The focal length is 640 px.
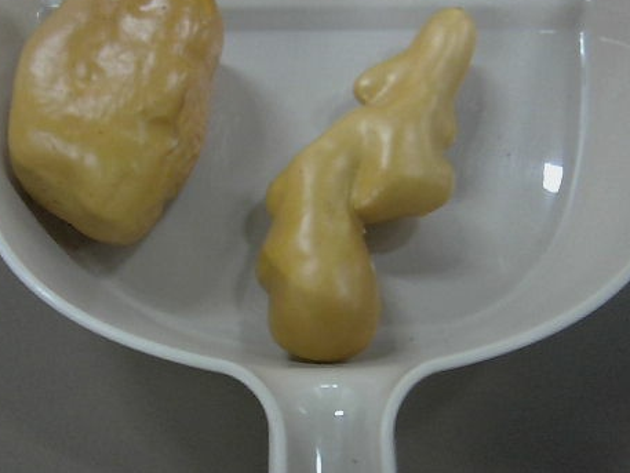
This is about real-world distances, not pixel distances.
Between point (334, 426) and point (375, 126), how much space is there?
96mm

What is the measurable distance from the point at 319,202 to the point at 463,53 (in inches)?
2.85

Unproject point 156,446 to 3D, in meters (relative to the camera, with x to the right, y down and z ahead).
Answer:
(-0.055, 0.072, 0.215)

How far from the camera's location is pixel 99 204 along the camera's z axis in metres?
0.20

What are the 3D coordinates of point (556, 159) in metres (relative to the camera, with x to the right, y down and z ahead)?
(0.090, -0.029, 0.245)

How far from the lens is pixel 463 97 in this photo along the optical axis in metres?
0.25

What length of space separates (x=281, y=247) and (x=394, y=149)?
0.05 m

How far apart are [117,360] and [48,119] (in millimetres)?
86

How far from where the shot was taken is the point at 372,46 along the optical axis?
0.839 feet

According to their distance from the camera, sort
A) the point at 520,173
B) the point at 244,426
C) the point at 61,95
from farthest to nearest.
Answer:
the point at 520,173 → the point at 244,426 → the point at 61,95

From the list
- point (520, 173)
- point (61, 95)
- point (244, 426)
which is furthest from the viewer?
point (520, 173)

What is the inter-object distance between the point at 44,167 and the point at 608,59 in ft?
0.67

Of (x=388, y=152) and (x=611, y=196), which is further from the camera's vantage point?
(x=611, y=196)

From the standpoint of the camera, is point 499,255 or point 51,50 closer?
point 51,50

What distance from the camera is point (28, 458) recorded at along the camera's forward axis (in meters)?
0.21

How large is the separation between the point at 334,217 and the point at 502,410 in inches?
3.64

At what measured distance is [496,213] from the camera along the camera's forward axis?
233mm

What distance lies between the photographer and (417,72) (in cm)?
21.5

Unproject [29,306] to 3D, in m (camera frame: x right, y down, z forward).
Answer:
(-0.104, 0.025, 0.228)

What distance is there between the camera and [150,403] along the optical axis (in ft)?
0.72

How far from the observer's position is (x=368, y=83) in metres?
0.22

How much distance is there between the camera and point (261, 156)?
0.762 feet
